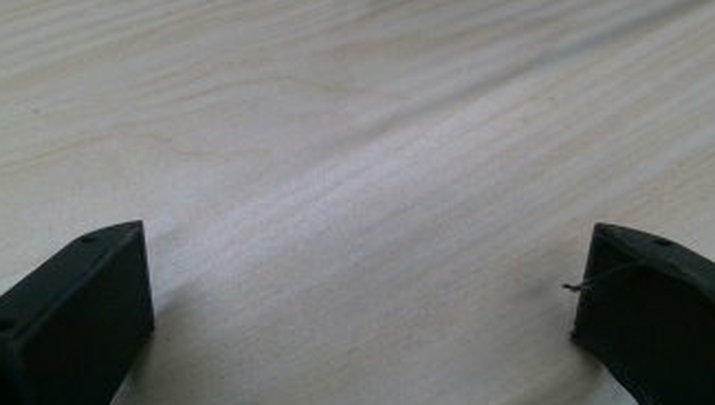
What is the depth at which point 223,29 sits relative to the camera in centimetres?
14.0

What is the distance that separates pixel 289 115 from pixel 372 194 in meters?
0.03

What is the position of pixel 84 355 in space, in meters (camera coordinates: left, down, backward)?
(0.039, 0.022, -0.065)

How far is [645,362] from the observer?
0.07 m

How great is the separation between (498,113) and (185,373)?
99mm

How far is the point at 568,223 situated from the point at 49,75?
0.467 feet

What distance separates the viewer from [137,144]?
0.390 ft

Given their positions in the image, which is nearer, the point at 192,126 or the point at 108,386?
the point at 108,386

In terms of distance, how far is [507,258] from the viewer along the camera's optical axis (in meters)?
0.11

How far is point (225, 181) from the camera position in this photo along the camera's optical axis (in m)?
0.12

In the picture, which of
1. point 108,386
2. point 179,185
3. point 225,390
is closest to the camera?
point 108,386

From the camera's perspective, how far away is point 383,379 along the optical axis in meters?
0.10

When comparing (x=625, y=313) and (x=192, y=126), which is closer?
(x=625, y=313)

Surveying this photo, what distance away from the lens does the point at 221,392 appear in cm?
9.1

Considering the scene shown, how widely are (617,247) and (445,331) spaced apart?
37 mm

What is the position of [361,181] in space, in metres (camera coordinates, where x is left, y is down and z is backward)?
(-0.001, -0.005, -0.117)

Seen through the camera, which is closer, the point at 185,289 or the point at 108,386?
the point at 108,386

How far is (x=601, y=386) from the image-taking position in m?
0.10

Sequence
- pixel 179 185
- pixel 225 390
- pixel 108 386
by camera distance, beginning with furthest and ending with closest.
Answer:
pixel 179 185
pixel 225 390
pixel 108 386

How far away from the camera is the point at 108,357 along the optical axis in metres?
0.07

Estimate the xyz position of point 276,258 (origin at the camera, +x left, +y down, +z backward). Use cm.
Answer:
(1.8, 1.3, -10.6)

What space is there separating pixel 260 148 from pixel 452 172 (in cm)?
4.8

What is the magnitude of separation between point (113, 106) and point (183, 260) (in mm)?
51
